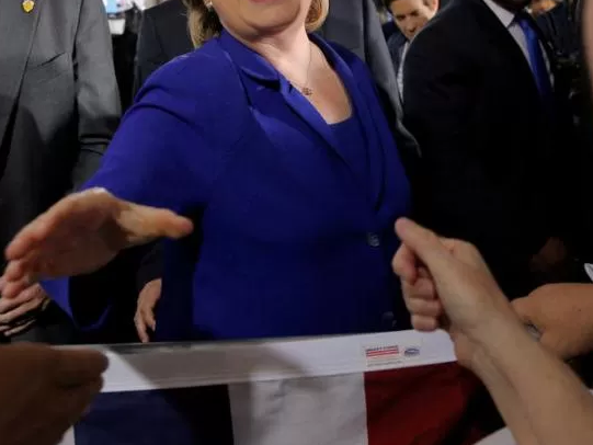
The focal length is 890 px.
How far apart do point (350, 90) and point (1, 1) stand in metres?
1.00

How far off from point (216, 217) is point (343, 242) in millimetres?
201

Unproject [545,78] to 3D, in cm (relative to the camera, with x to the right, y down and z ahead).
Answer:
(80, -46, 278)

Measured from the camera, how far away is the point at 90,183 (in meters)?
1.20

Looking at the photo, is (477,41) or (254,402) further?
(477,41)

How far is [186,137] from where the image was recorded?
1306mm

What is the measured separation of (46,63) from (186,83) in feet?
2.91

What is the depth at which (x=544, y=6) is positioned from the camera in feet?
19.3

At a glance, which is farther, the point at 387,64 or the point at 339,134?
the point at 387,64

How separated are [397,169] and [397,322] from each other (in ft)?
0.85

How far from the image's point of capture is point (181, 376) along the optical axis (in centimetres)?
113

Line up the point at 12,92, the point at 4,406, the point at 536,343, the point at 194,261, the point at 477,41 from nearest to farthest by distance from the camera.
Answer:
the point at 4,406 → the point at 536,343 → the point at 194,261 → the point at 12,92 → the point at 477,41

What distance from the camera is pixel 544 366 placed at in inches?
34.5

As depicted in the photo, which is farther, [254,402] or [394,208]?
[394,208]

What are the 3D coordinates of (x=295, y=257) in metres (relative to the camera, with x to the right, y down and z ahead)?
(0.00, 0.05, 1.36)

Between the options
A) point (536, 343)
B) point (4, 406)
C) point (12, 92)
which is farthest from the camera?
point (12, 92)

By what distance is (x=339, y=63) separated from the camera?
1.60 metres

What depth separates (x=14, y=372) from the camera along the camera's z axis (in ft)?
2.48

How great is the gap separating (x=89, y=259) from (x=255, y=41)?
0.63 meters

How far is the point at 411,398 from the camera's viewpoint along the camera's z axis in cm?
116

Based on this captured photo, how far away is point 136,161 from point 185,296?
0.88 feet

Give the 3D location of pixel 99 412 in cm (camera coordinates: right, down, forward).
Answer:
(-24, 23, 112)

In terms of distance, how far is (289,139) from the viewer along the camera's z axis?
1378 millimetres
